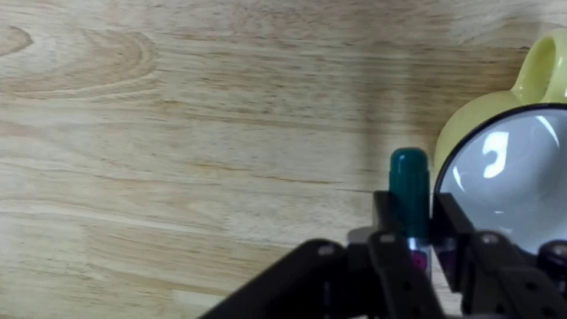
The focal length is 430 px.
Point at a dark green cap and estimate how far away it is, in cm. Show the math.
Position in the image: (409, 192)
Opposite edges: (409, 147), (409, 238)
Size in the image = 238 − 147 = 91 px
Real size ≈ 3.6 cm
Distance = focal length × real size ÷ size in the image = 430 × 3.6 ÷ 91 = 17.0 cm
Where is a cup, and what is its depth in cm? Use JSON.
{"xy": [547, 186], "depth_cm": 27.5}
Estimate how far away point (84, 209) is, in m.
0.347
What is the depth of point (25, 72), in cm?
31.7
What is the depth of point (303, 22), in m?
0.276
